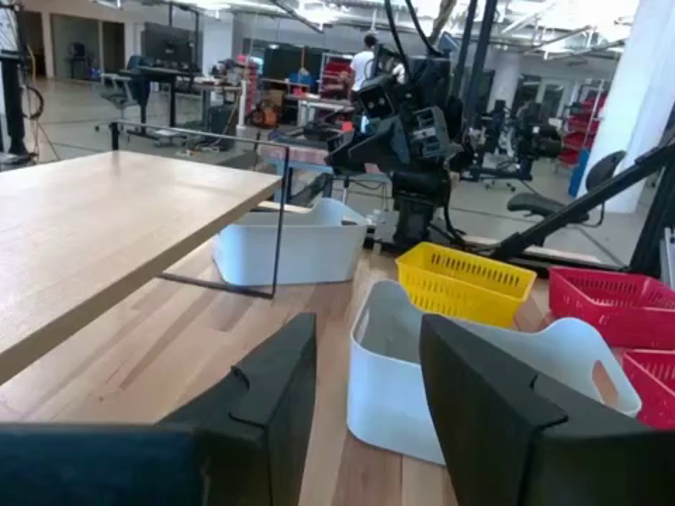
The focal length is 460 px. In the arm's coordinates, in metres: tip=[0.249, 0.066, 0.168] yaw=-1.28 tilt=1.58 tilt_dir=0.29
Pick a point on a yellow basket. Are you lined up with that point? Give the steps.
Yellow basket: pixel (461, 286)
Going straight down, the gripper lands at: (350, 488)
Offset right in the picture ≈ 0.151 m
Offset up in the picture ≈ 0.387 m
Picture right, in the arm's axes = (cos(yaw), sin(yaw)) = (cos(-1.28), sin(-1.28)) = (0.287, -0.958)
Picture up, in the arm's axes = (-sin(yaw), cos(yaw)) = (0.958, 0.287)
Move = offset right × picture right + offset up × picture up = 0.151 × (0.287, -0.958) + 0.387 × (0.958, 0.287) = (0.414, -0.034) m
Goal = tip + move = (0.249, 0.066) + (0.414, -0.034) = (0.663, 0.032) m
Distance to move = √(0.414² + (-0.034)²) = 0.415 m
Lined up (within 0.02 m)? 0.415 ≥ 0.02, so no
